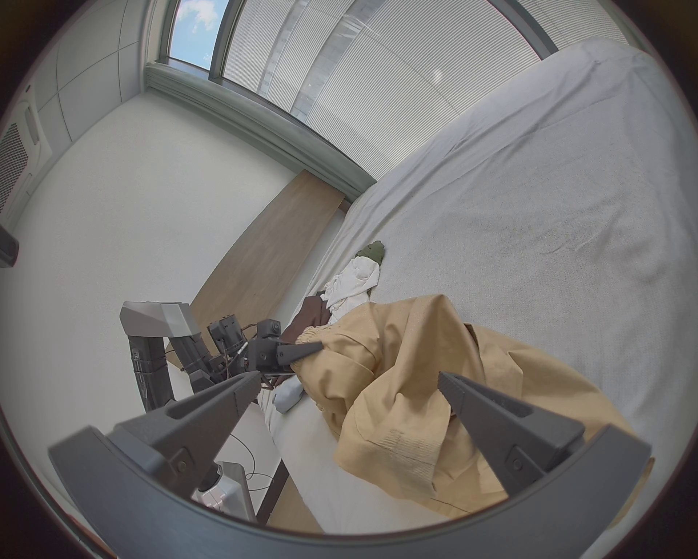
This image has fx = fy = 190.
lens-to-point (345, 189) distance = 133 cm
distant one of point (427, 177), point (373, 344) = Point (427, 177)
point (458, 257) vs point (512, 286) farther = Point (458, 257)
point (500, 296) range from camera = 19 cm
